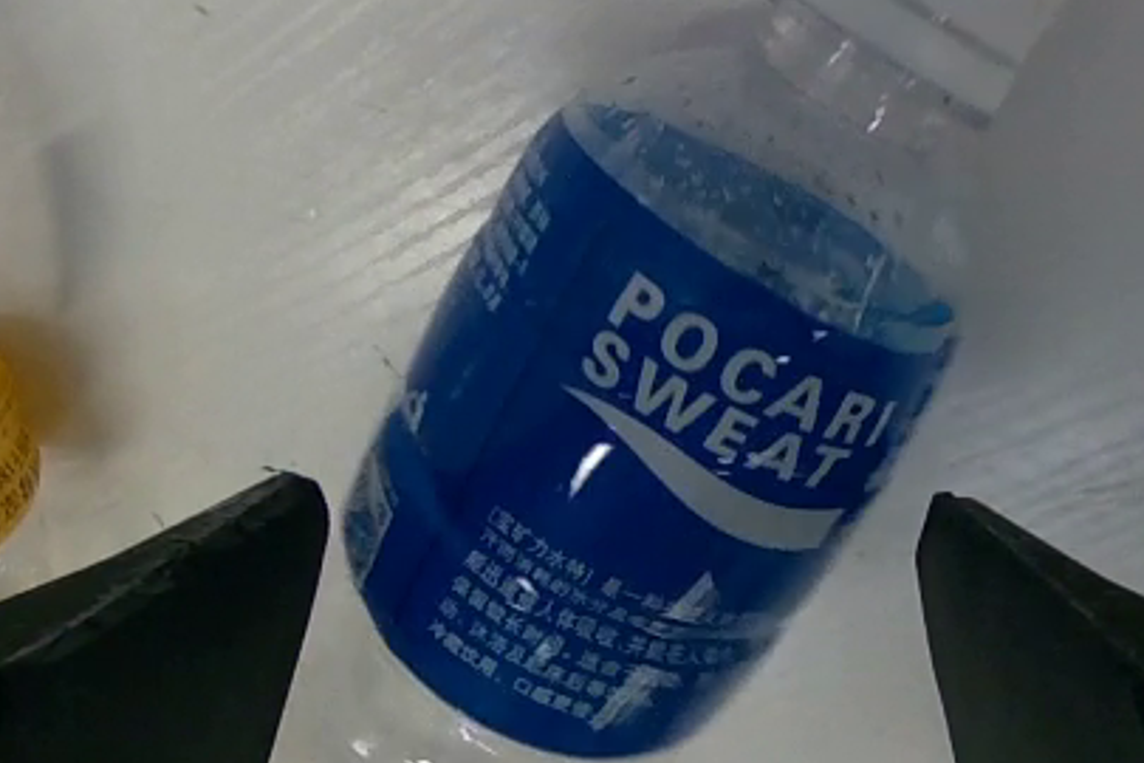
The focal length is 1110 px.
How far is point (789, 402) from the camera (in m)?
0.120
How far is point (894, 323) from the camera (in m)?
0.125
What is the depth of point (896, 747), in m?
0.207
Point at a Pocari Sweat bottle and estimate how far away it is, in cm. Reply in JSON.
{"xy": [690, 343], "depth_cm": 11.7}
